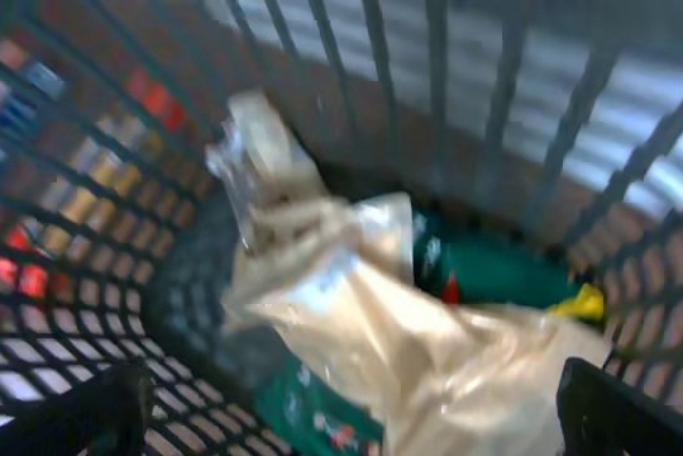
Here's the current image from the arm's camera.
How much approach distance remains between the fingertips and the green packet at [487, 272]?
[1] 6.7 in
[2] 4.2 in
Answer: 1
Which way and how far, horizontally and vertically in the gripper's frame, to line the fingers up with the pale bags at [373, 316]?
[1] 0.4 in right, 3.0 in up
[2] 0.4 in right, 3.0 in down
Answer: 2
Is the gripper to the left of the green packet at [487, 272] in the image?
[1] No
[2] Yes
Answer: 2
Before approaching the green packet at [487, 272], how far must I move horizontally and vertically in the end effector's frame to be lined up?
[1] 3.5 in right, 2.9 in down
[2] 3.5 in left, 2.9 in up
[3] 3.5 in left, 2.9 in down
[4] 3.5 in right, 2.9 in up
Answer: 1
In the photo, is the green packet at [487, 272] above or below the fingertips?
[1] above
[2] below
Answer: 1
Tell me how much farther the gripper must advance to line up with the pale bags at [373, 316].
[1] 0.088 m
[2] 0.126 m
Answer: 2
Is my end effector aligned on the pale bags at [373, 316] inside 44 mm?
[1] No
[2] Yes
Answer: 1
